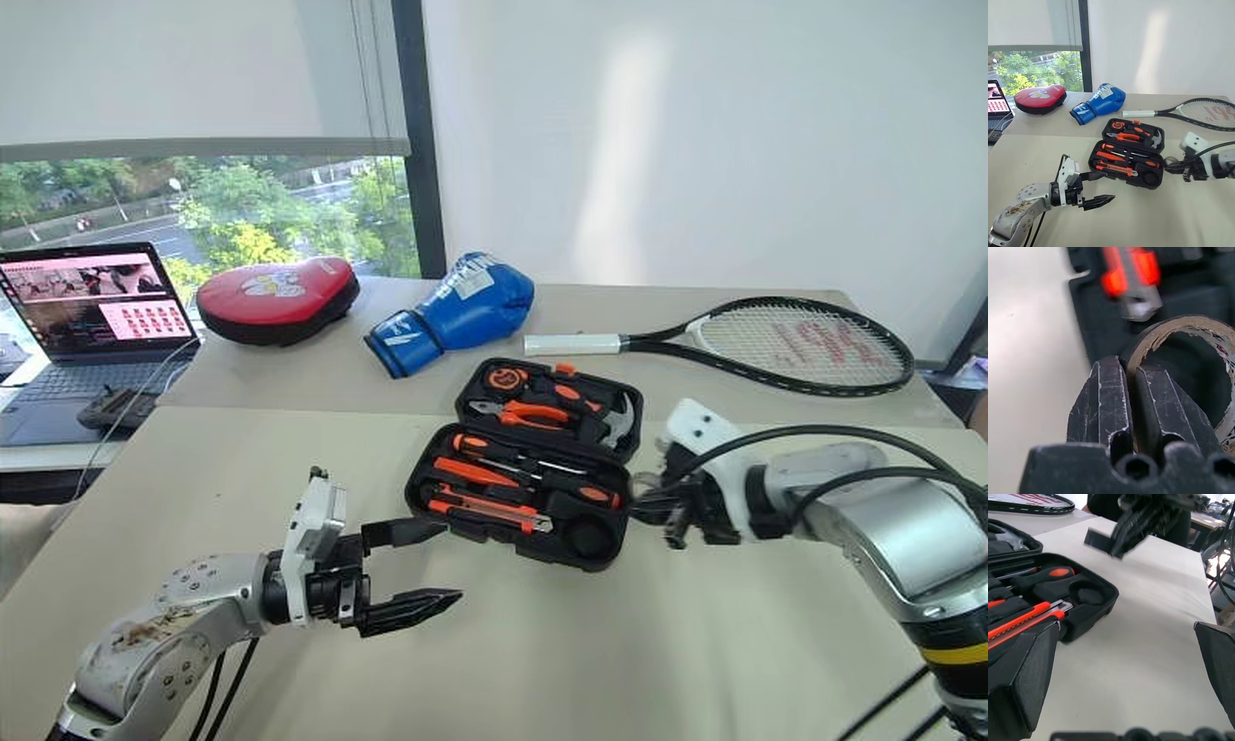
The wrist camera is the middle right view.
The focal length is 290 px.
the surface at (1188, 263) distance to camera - 163 millimetres
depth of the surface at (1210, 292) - 159 millimetres
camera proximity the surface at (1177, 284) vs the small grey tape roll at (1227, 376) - the small grey tape roll at (1227, 376)
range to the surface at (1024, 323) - 187 millimetres
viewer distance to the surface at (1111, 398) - 71 millimetres
